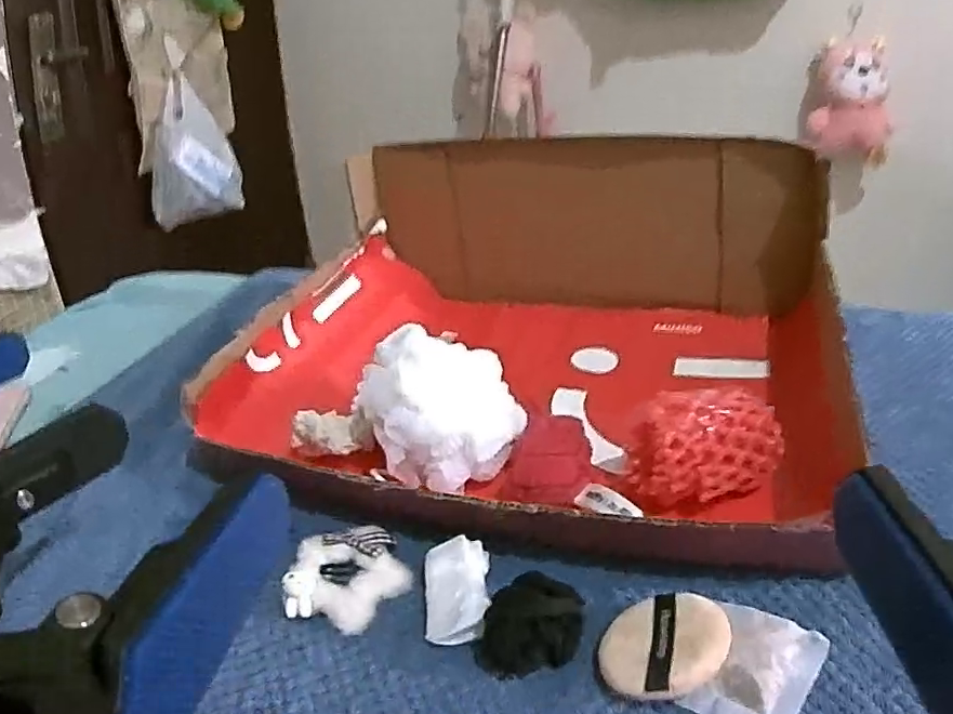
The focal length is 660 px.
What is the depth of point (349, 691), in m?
0.229
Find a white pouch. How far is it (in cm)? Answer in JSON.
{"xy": [764, 682], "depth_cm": 21.4}
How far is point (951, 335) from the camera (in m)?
0.451
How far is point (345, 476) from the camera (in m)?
0.298
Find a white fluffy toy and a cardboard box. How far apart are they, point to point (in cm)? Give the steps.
White fluffy toy: pixel (439, 408), depth ≈ 31.4 cm
Cardboard box: pixel (644, 247), depth ≈ 49.9 cm
Gap in the image plane ≈ 15.0 cm
Depth gap = 49.9 − 31.4 = 18.5 cm
Total distance = √(gap in the image plane² + depth gap²) = √(15.0² + 18.5²) = 23.8 cm
